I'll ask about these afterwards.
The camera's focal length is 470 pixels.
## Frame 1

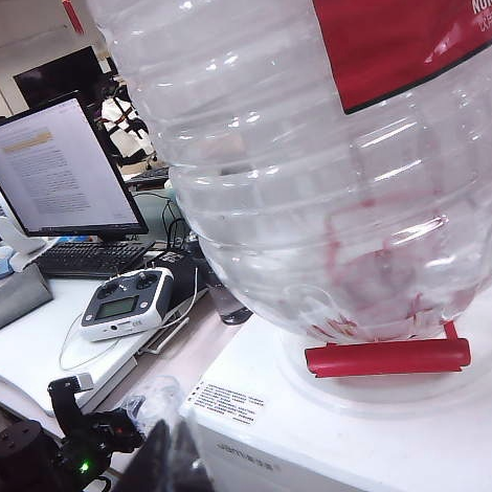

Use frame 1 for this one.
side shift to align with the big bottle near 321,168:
2.5 inches right
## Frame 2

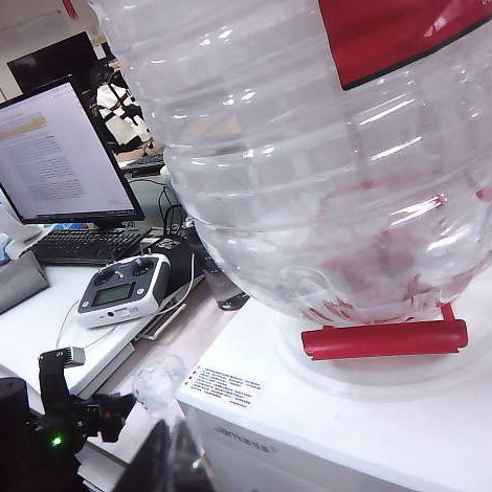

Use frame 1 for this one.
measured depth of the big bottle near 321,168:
9.8 inches
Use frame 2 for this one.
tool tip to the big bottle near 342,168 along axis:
6.7 inches
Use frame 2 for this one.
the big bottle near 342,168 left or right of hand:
right
